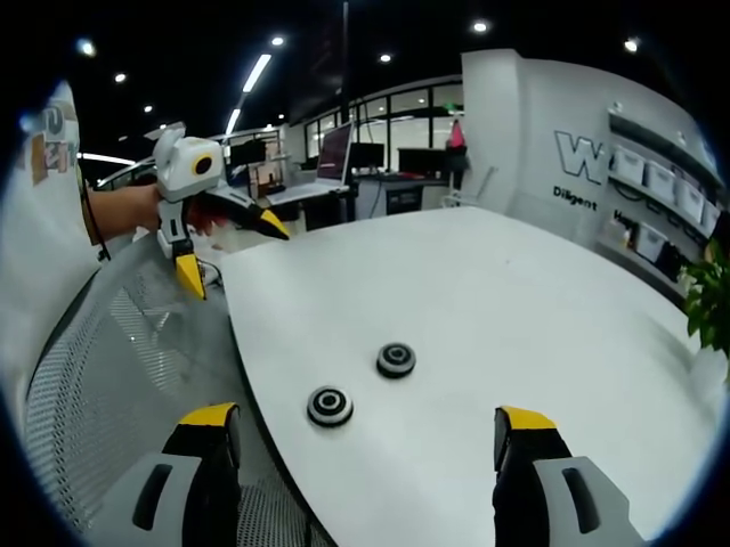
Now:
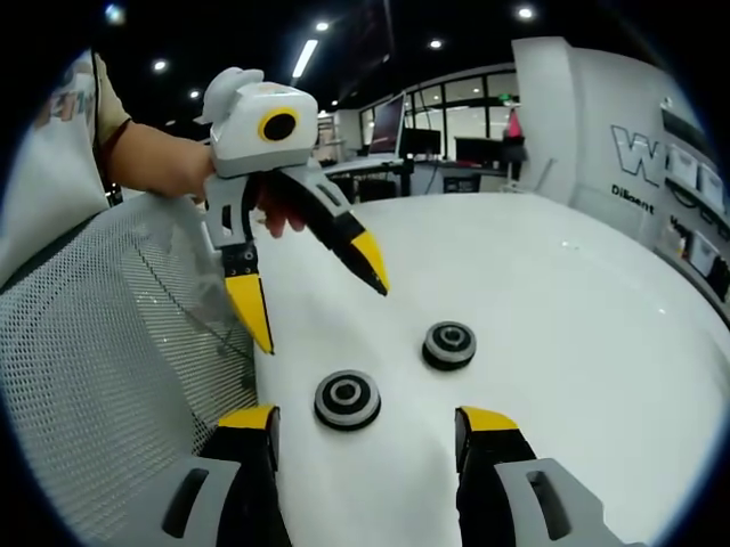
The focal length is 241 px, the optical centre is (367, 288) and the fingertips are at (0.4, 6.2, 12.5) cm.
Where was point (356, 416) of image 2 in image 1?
[338, 416]
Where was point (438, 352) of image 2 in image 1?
[387, 366]
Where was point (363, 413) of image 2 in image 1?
[342, 413]
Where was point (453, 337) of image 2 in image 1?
[398, 355]
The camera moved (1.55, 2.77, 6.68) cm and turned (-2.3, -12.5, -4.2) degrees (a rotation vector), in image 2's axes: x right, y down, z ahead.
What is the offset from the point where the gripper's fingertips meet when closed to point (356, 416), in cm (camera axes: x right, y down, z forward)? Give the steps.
Same point in image 1: (338, 416)
Lens distortion: too large to triangulate
Depth by eye ≈ 13.0 cm
Right of the camera ≈ -0.7 cm
Down from the camera ≈ 7.7 cm
From the fingertips = (right, down, depth) − fingertips = (-0.7, 7.7, 13.0) − (0.4, 6.2, 12.5) = (-1.1, 1.5, 0.5) cm
Would the fingertips close on that exact spot? maybe
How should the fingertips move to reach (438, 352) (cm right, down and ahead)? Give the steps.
Same point in image 1: (387, 366)
Lens distortion: small
Without the rotation = (387, 366) rotated by (2.3, 12.5, 4.2) degrees = (435, 362)
Parallax in y = 362 − 352 = 10 px
Pixels from centre = 362 − 288 = 74 px
Depth = (focal length × move down − pixels from centre × move ahead) / parallax = (241 × 2.77 − 74 × 6.68) / 10 = (667.57 − 494.32) / 10 = 173.25 / 10 = 17.3 cm
Right of the camera ≈ 5.4 cm
Down from the camera ≈ 4.9 cm
From the fingertips = (right, down, depth) − fingertips = (5.4, 4.9, 17.3) − (0.4, 6.2, 12.5) = (5.0, -1.3, 4.8) cm
Would the fingertips close on that exact spot? no
